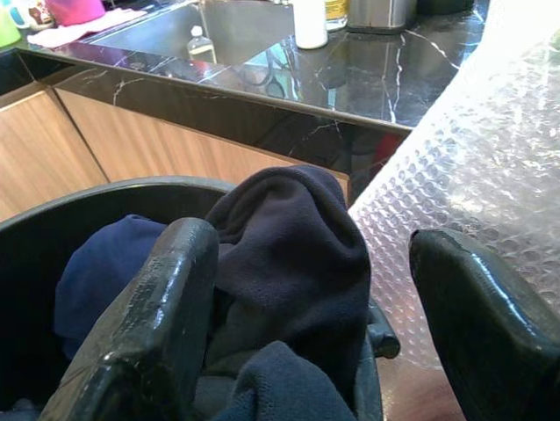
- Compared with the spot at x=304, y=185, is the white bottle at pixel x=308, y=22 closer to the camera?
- No.
